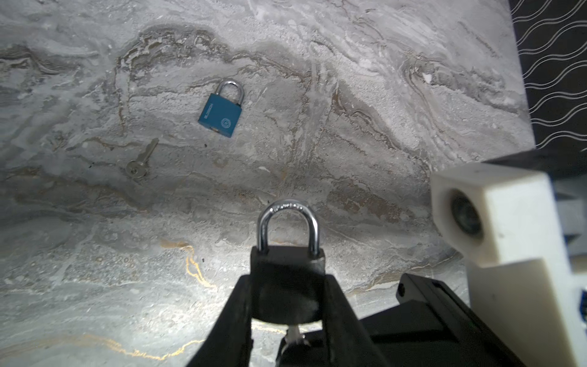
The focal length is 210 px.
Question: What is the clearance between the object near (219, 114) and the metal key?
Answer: 4.4 cm.

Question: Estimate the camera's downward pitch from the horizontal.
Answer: 70°.

